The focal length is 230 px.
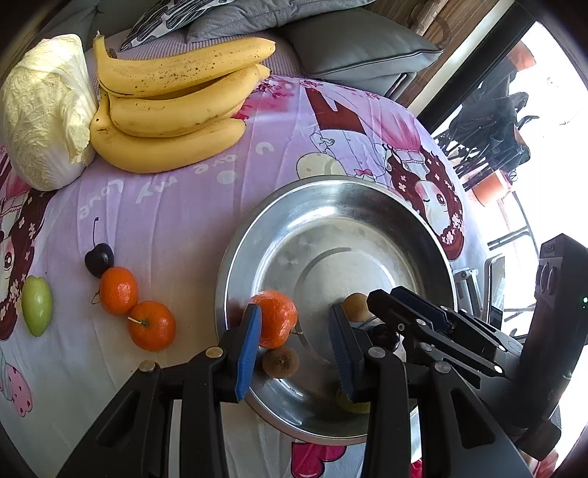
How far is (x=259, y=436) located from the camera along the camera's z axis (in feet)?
0.429

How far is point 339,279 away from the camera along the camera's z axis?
7.89 inches

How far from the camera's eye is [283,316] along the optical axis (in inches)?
5.57

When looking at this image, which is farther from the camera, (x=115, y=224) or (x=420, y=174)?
(x=420, y=174)

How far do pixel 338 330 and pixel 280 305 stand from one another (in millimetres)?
56

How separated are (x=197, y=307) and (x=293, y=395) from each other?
0.331 feet

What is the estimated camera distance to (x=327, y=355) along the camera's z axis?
17.5 centimetres

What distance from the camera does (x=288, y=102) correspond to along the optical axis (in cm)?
26.9

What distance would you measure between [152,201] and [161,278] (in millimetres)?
73

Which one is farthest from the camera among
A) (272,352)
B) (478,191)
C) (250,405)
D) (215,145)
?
(478,191)

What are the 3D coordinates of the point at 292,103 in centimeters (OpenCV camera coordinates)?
(-0.1, -21.0, 26.9)

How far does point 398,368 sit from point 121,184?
0.251 metres

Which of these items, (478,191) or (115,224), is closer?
(115,224)

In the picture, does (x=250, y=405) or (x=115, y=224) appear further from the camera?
(x=115, y=224)

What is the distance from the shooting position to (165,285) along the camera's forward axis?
0.155 metres

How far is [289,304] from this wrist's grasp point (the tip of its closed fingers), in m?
0.018

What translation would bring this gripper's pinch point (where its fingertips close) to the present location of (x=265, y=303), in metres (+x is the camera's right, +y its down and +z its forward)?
(-0.018, -0.002, 0.014)

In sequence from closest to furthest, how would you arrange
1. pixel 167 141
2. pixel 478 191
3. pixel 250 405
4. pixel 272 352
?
pixel 250 405, pixel 272 352, pixel 167 141, pixel 478 191

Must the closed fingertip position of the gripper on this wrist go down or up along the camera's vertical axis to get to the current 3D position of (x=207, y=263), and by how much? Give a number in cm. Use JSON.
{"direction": "up", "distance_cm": 2.6}

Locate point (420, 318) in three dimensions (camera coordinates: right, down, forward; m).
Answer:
(0.082, 0.042, 0.124)

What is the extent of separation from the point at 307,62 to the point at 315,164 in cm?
28.4

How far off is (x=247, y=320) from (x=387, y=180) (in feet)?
0.793

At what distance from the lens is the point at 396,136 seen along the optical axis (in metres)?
0.309

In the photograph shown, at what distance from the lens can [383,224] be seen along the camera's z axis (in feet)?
0.736

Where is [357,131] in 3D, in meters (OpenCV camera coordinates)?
(0.094, -0.177, 0.285)

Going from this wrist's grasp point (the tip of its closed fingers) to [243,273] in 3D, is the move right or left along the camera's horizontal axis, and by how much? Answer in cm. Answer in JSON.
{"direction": "left", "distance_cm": 3.5}

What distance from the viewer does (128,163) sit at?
159 millimetres
